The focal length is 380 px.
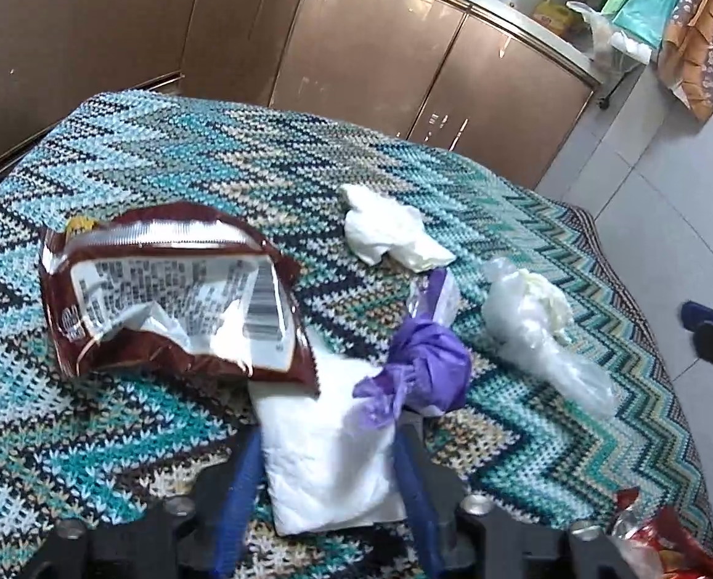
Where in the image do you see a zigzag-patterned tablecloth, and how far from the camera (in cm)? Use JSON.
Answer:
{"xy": [26, 450], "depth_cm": 8.0}

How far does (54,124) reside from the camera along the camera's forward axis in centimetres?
28.3

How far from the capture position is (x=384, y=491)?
10.4 centimetres

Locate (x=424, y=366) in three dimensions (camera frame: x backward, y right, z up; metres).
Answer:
(-0.129, 0.024, -0.027)

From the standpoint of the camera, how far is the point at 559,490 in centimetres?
15.0

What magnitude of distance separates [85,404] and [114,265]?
0.163ft

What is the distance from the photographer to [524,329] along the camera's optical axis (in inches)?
7.37

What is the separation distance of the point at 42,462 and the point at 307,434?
3.59 inches

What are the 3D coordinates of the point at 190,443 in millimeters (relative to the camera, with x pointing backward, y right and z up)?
(-109, -55, -50)

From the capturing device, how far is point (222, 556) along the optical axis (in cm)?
5.9

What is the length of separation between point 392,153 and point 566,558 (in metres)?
0.345

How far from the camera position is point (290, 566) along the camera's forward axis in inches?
3.64

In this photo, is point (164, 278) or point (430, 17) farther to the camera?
point (430, 17)

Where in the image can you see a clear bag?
(532, 321)

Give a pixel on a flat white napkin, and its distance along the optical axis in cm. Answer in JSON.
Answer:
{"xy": [328, 475], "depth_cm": 10.5}

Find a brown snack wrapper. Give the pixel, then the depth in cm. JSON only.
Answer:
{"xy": [174, 302], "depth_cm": 11.7}

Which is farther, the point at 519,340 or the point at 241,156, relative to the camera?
the point at 241,156

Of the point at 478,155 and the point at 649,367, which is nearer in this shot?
the point at 649,367

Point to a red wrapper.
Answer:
(667, 561)

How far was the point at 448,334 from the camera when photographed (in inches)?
5.53

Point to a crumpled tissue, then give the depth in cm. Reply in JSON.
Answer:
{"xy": [390, 228], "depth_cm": 21.9}

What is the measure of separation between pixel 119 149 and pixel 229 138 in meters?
0.084

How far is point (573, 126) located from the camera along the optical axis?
0.986 meters
